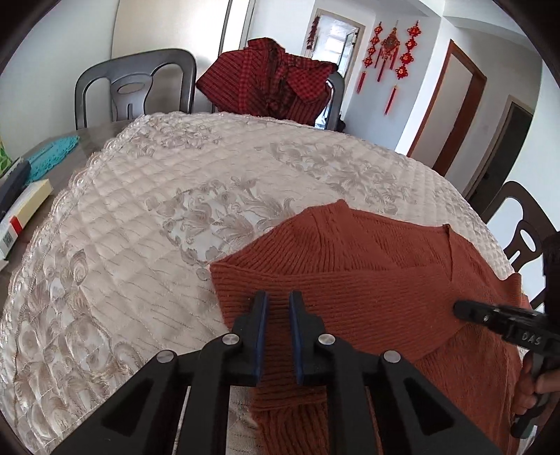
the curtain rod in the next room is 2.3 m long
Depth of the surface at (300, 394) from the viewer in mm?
The distance between the lens and the surface at (300, 394) is 91 mm.

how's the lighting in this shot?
bright and fairly even

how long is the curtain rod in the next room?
2.3 m

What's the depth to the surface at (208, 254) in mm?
In camera coordinates, the surface at (208, 254) has a depth of 153 mm.

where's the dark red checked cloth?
it's draped over a chair at the far side of the table.

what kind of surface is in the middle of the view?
a table with a pale patterned cover

